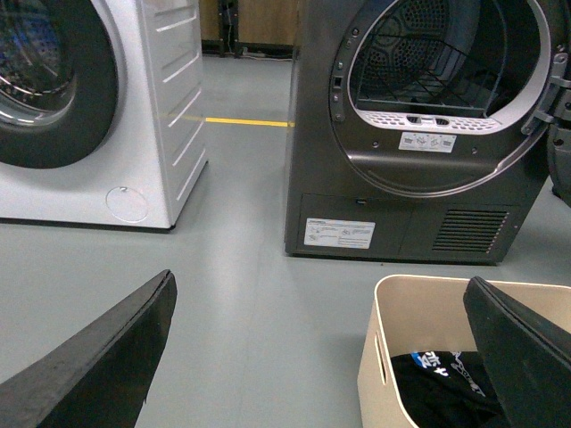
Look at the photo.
Quick one: pixel (377, 334) nearer the lens than the beige hamper @ (406, 356)? If it isn't there, say 'absent'.
=> Yes.
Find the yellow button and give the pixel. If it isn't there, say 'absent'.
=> absent
